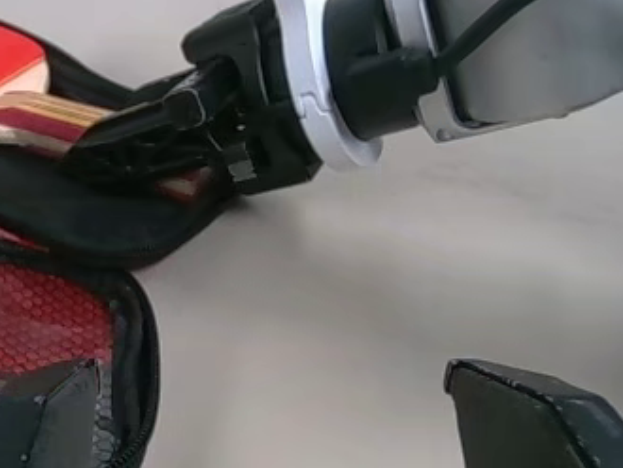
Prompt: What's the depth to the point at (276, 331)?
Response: Approx. 25.7 centimeters.

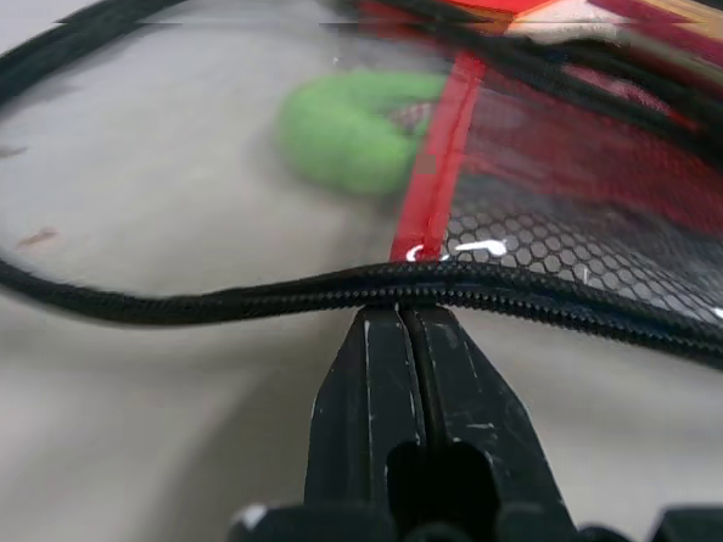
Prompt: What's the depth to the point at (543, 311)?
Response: Approx. 8.4 centimeters.

